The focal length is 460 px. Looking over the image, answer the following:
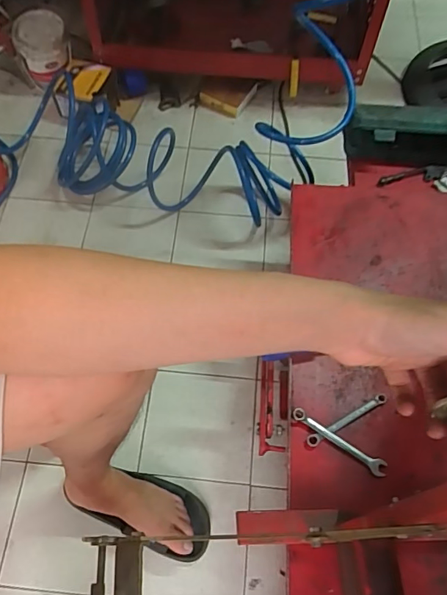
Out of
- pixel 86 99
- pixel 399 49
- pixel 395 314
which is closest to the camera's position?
pixel 395 314

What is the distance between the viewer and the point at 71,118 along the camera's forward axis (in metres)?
1.108

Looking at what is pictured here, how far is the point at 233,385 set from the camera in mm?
862

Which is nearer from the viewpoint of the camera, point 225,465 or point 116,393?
point 116,393

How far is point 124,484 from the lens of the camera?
2.238 ft

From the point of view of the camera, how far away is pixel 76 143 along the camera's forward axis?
1.088 m

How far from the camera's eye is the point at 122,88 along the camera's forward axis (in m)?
1.223

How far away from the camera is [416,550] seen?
22.02 inches

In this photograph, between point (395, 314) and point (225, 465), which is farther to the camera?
point (225, 465)

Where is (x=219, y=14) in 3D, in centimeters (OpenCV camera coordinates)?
(-1.4, -71.9, 131.1)

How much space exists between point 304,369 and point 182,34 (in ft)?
3.502

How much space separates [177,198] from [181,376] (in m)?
0.436

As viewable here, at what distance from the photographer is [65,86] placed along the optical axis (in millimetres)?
1131

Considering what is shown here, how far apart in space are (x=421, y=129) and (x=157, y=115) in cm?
63.9

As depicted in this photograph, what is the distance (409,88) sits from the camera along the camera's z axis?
1246 mm

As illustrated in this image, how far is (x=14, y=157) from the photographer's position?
44.30 inches

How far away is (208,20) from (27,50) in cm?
47.1

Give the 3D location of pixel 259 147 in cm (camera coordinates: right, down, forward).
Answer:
(8.1, -34.0, 114.0)

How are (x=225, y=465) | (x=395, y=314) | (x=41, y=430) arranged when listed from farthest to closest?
(x=225, y=465), (x=41, y=430), (x=395, y=314)

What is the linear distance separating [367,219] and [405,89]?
59.0 cm

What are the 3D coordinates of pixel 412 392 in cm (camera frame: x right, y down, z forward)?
(14.4, 7.4, 35.2)

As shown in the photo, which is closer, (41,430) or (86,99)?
(41,430)

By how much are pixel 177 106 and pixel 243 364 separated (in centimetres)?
70.6
